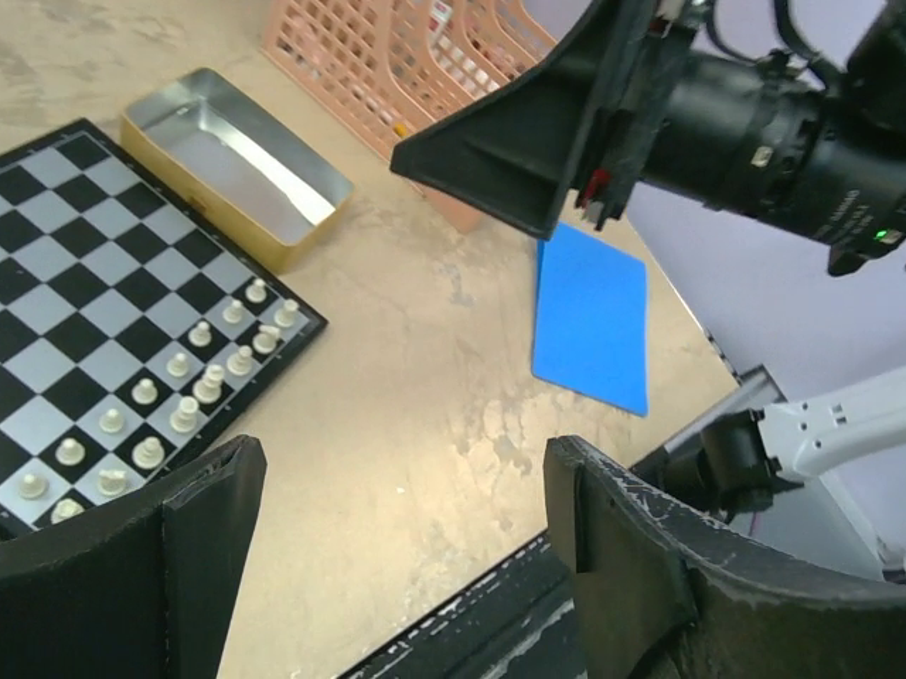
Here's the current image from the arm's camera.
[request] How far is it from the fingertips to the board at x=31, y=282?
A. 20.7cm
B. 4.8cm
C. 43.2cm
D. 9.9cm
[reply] C.
